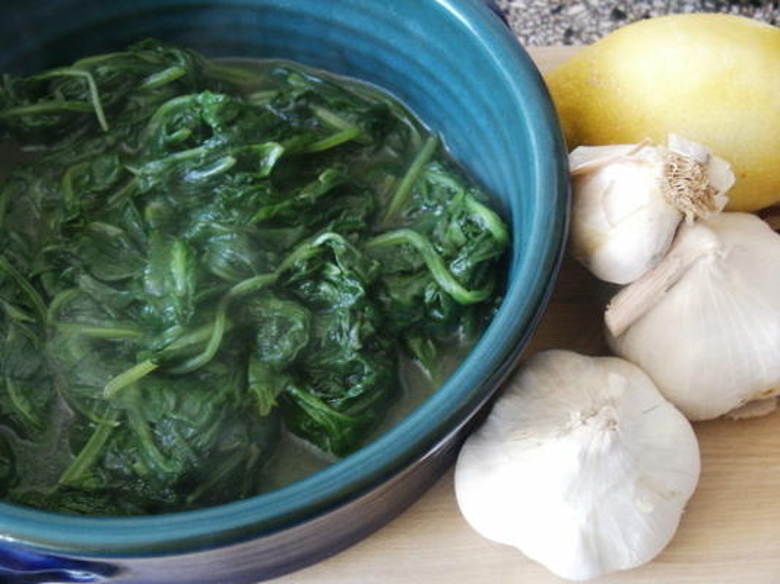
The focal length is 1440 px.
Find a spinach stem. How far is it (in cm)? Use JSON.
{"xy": [431, 264], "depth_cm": 35.7}
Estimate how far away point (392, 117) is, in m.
0.396
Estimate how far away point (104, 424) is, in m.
0.341
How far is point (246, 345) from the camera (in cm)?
35.0
